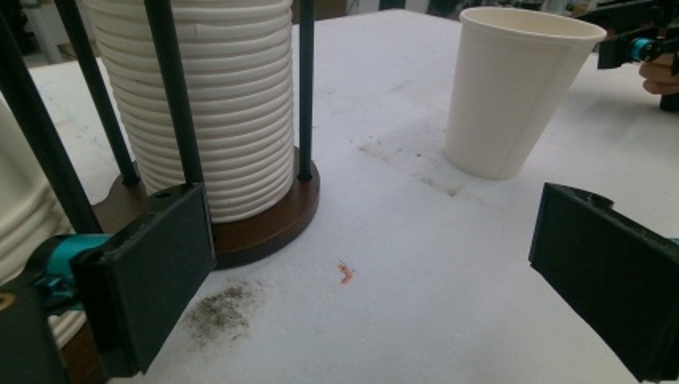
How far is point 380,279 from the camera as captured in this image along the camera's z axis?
157 mm

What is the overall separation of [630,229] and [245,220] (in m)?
0.14

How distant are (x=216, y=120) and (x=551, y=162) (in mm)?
234

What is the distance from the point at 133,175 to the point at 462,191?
0.18 m

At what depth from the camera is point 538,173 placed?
0.783ft

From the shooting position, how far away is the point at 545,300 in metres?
0.15

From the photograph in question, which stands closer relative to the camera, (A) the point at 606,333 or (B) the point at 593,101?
(A) the point at 606,333

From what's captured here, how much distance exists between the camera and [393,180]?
21.8 cm

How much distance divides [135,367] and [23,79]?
0.07m

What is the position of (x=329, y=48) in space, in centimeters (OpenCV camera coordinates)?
(-1.3, -17.8, 43.1)

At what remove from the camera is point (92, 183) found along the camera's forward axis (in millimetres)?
194

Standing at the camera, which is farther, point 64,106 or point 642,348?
point 64,106

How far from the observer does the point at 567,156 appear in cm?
26.1

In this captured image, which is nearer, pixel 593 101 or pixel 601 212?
pixel 601 212

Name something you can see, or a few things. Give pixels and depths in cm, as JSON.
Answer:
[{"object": "cup", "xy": [514, 88], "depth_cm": 18.6}]

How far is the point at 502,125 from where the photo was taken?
202mm

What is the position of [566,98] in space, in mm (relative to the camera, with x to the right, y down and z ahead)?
(235, -97, 358)

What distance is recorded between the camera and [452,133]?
23.1 cm
